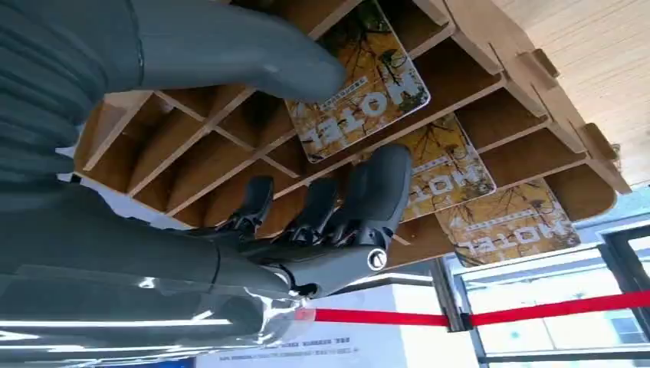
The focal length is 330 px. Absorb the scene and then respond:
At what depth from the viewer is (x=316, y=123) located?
14.1 cm

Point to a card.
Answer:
(360, 84)
